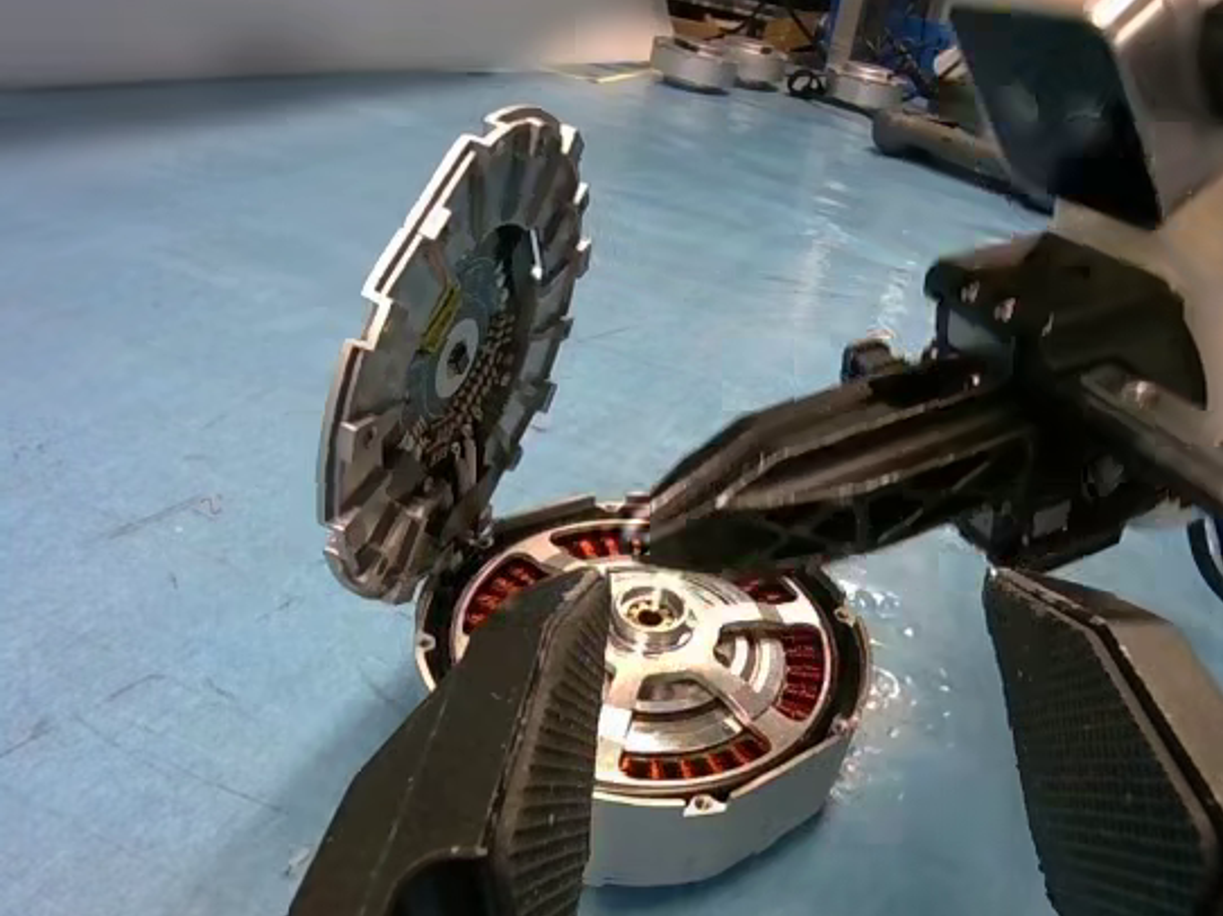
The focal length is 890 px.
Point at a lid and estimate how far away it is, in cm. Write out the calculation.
Location: (443, 382)
Opposite edges: (365, 593), (542, 110)
Apparent span = sqrt((542 - 365)^2 + (593 - 110)^2) = 514 px
True span: about 8.6 cm
Depth = focal length * true span / apparent span = 890 * 8.6 / 514 = 14.9 cm
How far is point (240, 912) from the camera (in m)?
0.152
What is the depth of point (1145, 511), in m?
0.184
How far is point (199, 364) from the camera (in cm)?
30.0
